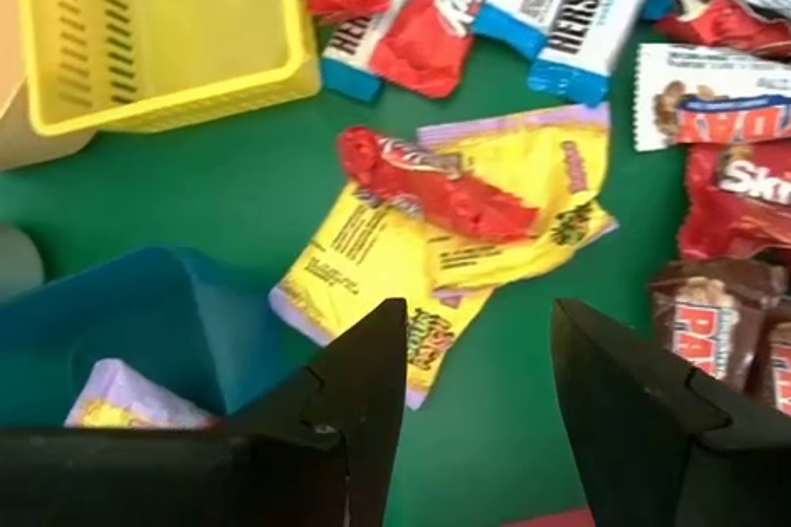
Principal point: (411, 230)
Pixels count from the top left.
Determine the vector, in mm, from the camera's origin to the yellow candy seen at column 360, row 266, with components along x right, y down, z forward.
Answer: [-21, 15, 228]
What is the camera-relative position of the red sweet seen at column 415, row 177, in mm, with the axes x right, y down, z forward?
Answer: [2, -21, 209]
